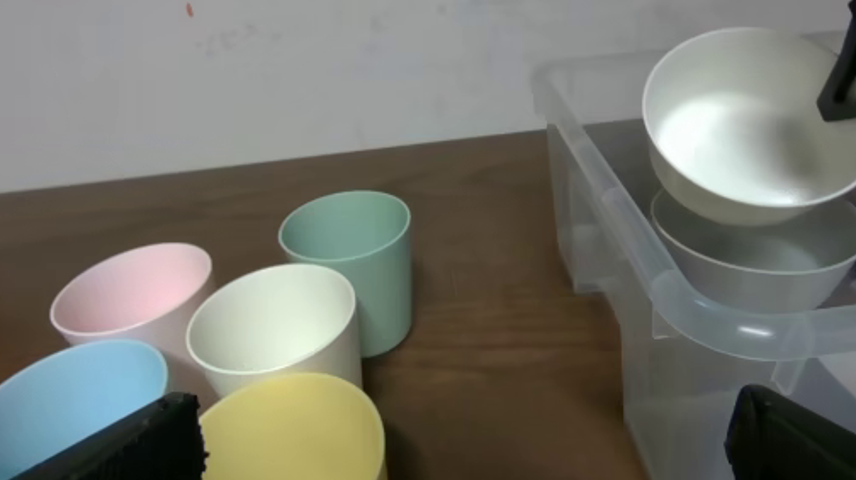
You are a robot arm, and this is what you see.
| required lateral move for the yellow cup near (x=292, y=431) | Left |
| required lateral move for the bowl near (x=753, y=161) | Right |
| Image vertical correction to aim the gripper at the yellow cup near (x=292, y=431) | Down |
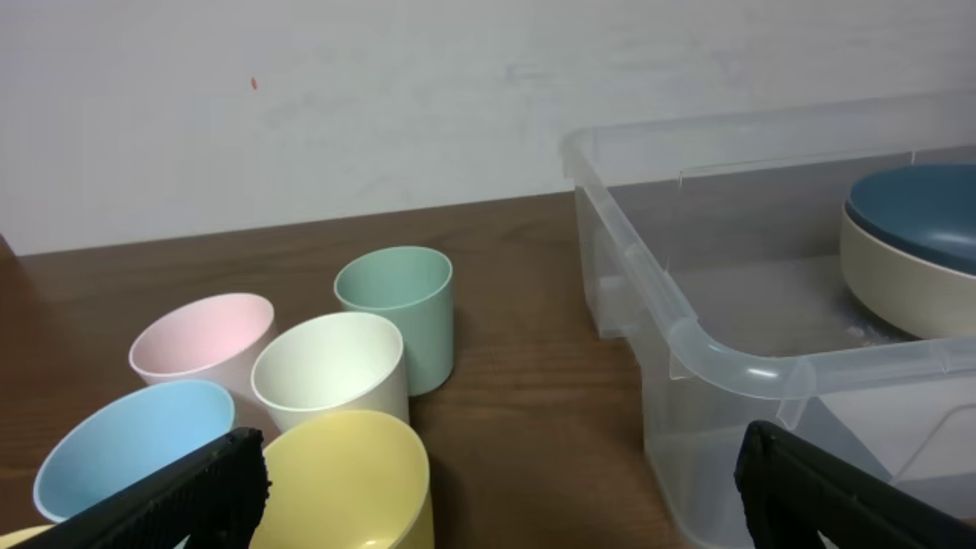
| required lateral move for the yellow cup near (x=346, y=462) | Left |
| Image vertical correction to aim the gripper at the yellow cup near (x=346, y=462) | Down |
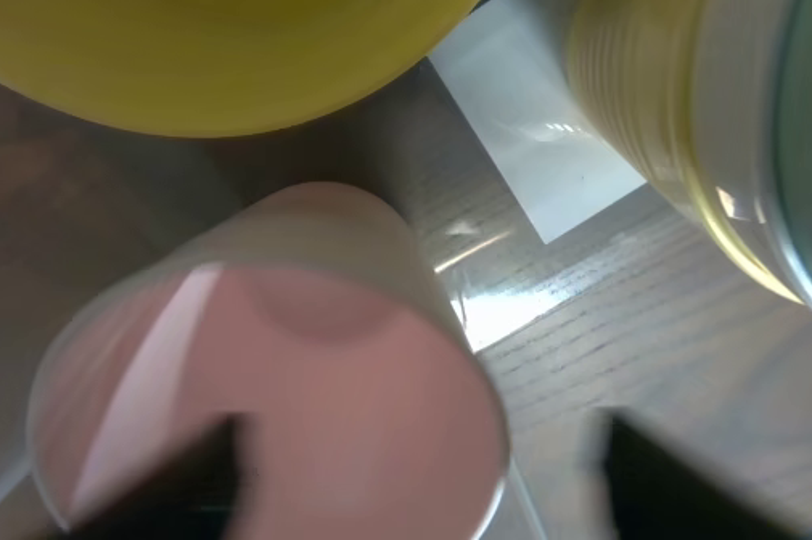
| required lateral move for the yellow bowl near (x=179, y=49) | Left |
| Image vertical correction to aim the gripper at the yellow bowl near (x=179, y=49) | Up |
